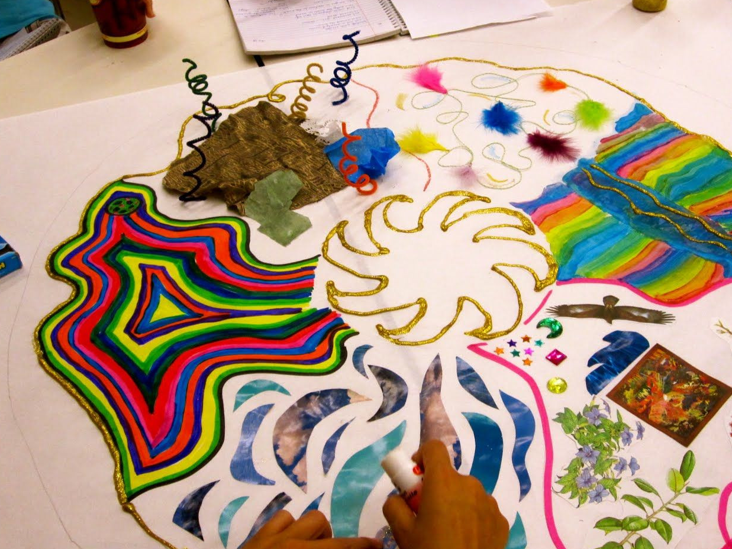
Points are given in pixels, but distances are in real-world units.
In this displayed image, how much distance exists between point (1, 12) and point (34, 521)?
1092 mm

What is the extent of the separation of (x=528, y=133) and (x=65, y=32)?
0.97 metres

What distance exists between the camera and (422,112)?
1.13 metres

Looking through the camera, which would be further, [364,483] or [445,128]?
[445,128]

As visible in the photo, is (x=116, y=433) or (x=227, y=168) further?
(x=227, y=168)

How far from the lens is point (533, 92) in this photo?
1.15 metres

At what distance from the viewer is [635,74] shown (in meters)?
1.16

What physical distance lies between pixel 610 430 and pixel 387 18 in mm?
844

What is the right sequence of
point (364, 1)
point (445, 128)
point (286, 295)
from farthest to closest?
point (364, 1) → point (445, 128) → point (286, 295)

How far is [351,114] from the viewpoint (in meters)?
1.13

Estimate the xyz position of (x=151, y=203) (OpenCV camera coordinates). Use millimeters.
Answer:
(-295, -98, 1029)

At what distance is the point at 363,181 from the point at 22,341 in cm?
47

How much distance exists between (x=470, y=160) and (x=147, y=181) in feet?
1.52

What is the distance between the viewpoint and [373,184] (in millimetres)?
1031

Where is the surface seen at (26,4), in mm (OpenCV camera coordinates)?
(-666, -531, 1459)

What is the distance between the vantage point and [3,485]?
758 mm

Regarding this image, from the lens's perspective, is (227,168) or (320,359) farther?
(227,168)

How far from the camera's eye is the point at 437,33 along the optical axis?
1.25 metres

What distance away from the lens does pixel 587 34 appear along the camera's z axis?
1.24 metres

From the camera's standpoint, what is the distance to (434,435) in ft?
2.52

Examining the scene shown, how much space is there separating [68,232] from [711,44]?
105cm

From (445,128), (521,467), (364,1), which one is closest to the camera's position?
(521,467)

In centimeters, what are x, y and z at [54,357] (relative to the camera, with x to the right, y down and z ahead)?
(-35, 9, 86)
